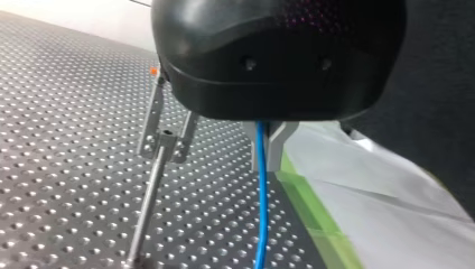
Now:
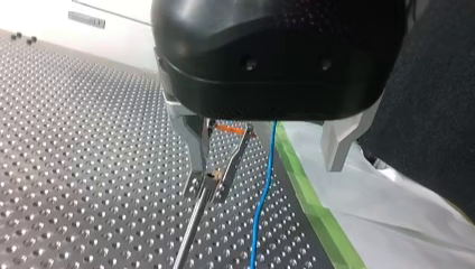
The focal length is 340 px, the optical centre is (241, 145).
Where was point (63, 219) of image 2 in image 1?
[14, 188]
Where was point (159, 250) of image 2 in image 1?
[124, 218]
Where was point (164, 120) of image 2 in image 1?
[131, 90]
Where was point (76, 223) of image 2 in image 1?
[30, 193]
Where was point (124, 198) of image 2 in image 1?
[85, 168]
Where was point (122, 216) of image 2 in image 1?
[82, 186]
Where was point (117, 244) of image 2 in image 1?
[76, 214]
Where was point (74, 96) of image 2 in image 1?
[30, 66]
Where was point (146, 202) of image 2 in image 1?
[109, 171]
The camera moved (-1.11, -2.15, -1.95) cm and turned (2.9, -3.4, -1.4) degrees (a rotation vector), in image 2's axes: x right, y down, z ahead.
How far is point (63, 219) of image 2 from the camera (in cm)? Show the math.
In image 1: (14, 188)
Lens distortion: small
Corrected for the turn = (14, 188) rotated by (-2.9, 3.4, 1.4) degrees = (39, 199)
Shift in x = 39 - 63 = -24 px
Pixels from centre = 39 - 241 = -202 px
Depth = (focal length * move right - pixels from centre * move ahead) / shift = (340 * (-1.11) - (-202) * (-1.95)) / (-24) = (-377.4 - 393.9) / (-24) = -771.3 / (-24) = 32.1 cm
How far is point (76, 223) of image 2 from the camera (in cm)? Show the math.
In image 1: (30, 193)
Lens distortion: small
Corrected for the turn = (30, 193) rotated by (-2.9, 3.4, 1.4) degrees = (54, 204)
Shift in x = 54 - 76 = -22 px
Pixels from centre = 54 - 241 = -187 px
Depth = (focal length * move right - pixels from centre * move ahead) / shift = (340 * (-1.11) - (-187) * (-1.95)) / (-22) = (-377.4 - 364.65) / (-22) = -742.05 / (-22) = 33.7 cm
